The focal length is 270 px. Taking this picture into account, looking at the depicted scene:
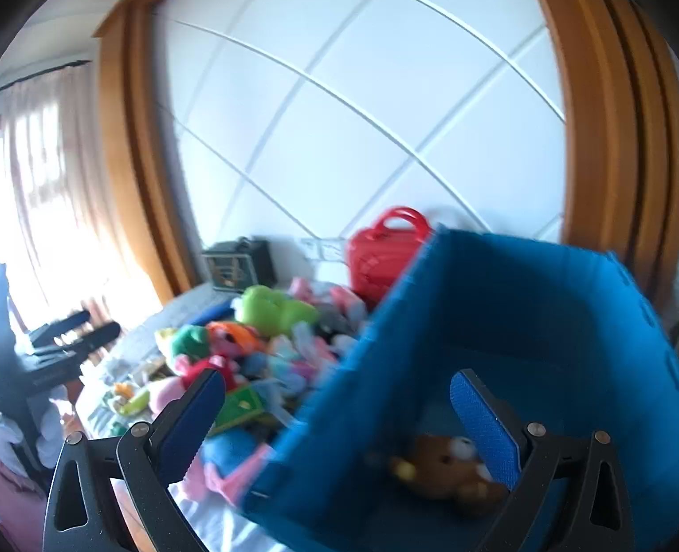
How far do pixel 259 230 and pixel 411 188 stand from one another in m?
0.596

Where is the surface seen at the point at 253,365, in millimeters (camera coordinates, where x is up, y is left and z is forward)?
(-189, 184, 542)

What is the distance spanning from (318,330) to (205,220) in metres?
0.813

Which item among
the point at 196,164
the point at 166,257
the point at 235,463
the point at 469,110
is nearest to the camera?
the point at 235,463

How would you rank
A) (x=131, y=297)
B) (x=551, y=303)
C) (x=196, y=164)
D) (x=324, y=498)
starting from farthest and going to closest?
(x=131, y=297) → (x=196, y=164) → (x=551, y=303) → (x=324, y=498)

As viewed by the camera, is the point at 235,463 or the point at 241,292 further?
the point at 241,292

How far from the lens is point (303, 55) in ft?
2.175

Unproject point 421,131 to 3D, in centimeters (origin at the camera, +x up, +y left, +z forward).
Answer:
(41.8, -23.5, 68.4)

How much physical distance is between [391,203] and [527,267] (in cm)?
45.9

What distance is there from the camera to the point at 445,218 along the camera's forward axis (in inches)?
30.62

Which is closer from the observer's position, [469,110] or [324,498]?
[324,498]

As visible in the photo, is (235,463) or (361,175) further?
(361,175)

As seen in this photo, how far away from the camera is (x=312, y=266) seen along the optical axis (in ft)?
3.375

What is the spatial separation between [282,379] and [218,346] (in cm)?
17.4

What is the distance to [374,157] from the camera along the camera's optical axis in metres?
0.772

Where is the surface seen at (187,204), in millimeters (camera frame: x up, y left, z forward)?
(342, 713, 1115)

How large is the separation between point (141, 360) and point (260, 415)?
624 mm

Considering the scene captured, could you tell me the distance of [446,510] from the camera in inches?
11.10

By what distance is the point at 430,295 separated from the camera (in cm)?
44.5

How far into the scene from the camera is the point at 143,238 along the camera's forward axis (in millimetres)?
1128

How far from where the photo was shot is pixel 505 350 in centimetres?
55.4

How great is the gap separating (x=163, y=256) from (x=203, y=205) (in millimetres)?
358

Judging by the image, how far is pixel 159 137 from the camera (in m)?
0.939
